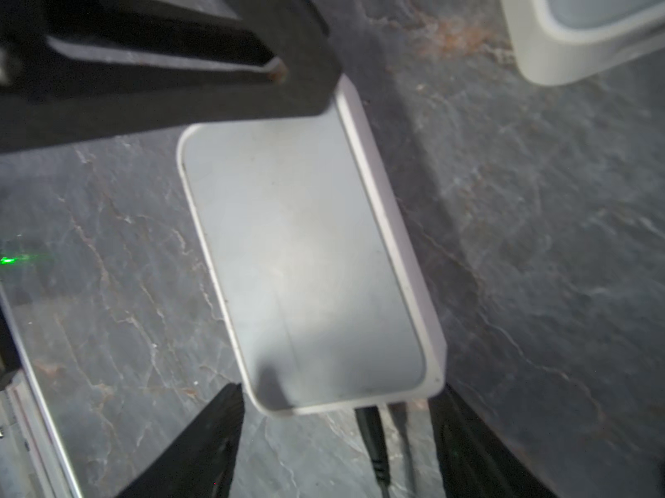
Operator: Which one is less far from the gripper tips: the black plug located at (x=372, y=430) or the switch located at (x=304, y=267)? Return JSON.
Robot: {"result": "black plug"}
